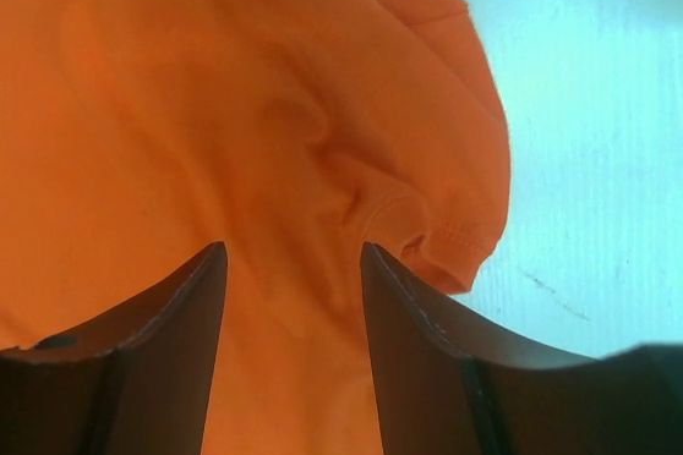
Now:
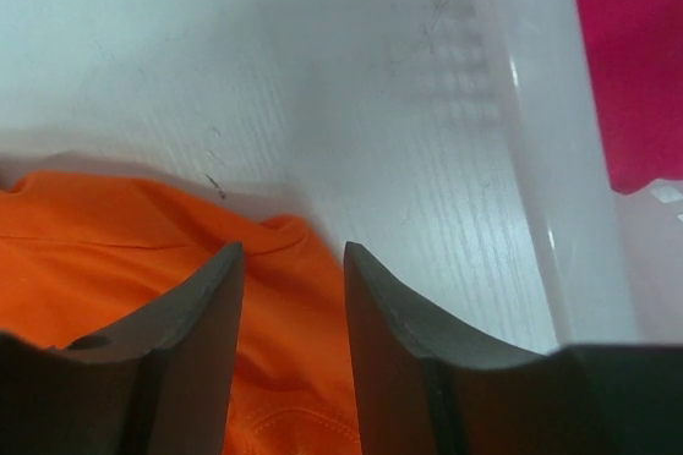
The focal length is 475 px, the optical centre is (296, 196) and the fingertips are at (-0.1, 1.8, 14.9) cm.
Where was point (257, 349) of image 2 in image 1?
[388, 130]
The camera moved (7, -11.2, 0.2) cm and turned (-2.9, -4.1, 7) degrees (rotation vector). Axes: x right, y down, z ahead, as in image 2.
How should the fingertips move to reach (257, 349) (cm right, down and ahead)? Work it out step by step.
Match in image 1: (388, 130)
Lens distortion: small
With the camera's turn undone = (388, 130) rotated by (2.9, 4.1, -7) degrees = (414, 91)
Shift in y = 91 - 349 = -258 px
Pixels from centre = 91 - 196 = -105 px
Depth = (focal length * move down - pixels from centre * move ahead) / shift = (475 * (-11.2) - (-105) * 0.2) / (-258) = (-5320 - (-21)) / (-258) = -5299 / (-258) = 20.5 cm
Right of the camera = (x - centre x) * depth / focal length = (257 - 296) * 20.5 / 475 = -1.7 cm
Down from the camera = (y - centre y) * depth / focal length = (349 - 196) * 20.5 / 475 = 6.6 cm
Offset = (right, down, depth) - fingertips = (-1.7, 6.6, 20.5) - (-0.1, 1.8, 14.9) = (-1.6, 4.8, 5.6) cm
Is that point where the fingertips would close? no
